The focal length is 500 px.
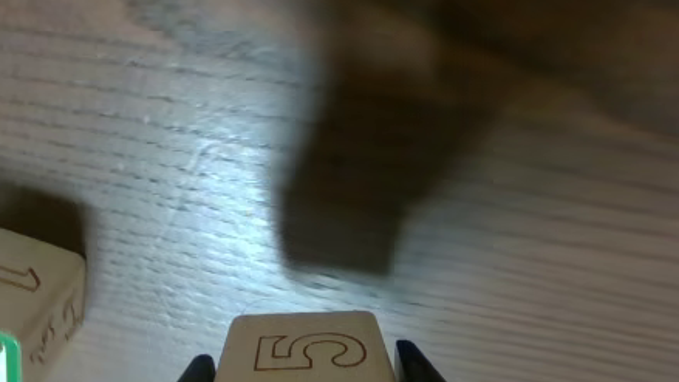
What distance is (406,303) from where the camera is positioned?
0.126m

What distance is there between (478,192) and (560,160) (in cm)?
1.7

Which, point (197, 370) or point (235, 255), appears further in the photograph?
point (235, 255)

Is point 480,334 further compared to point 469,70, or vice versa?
point 480,334

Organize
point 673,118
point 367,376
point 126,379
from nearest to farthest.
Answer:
point 367,376
point 673,118
point 126,379

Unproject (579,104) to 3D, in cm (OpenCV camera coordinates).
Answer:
(4.6, -1.6, 10.1)

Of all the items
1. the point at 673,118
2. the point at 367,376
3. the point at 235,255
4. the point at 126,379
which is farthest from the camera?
the point at 126,379

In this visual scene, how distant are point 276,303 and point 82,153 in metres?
0.060

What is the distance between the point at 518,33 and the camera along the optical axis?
9.6cm

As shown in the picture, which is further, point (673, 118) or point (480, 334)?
point (480, 334)

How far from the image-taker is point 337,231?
11.7cm

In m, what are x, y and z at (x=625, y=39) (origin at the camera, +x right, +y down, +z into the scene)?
(0.051, -0.027, 0.096)

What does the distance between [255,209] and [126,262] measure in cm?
4.0

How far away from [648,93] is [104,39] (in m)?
0.106

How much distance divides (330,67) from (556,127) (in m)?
0.046

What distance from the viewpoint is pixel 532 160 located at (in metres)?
0.107

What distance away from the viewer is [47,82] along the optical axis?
0.103 meters

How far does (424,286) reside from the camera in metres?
0.124

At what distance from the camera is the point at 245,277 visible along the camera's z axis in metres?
0.125

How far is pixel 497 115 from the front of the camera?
10.3cm

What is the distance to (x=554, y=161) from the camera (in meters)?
0.107

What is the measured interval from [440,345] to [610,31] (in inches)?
3.18

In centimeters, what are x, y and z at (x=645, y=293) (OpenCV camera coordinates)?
(7.0, 2.4, 12.1)
